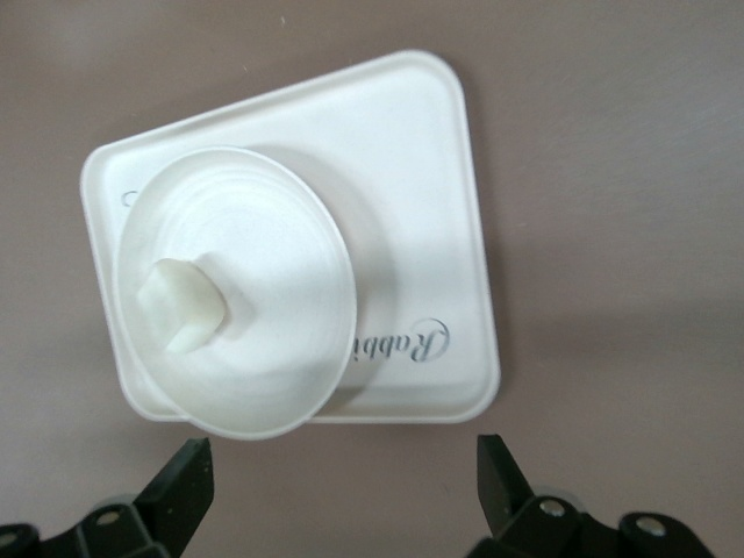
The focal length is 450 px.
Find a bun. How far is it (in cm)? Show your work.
Pixel: (180, 305)
Opposite edges: (152, 267), (205, 342)
Apparent span = sqrt((205 - 152)**2 + (342 - 267)**2) = 92 px
Physical span ~ 6.2 cm
Depth = focal length * physical span / apparent span = 450 * 6.2 / 92 = 30.3 cm
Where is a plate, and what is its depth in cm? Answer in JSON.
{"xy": [267, 348], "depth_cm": 32.7}
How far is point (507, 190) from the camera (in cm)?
25.9
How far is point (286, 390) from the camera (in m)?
0.326
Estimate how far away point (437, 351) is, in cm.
28.4
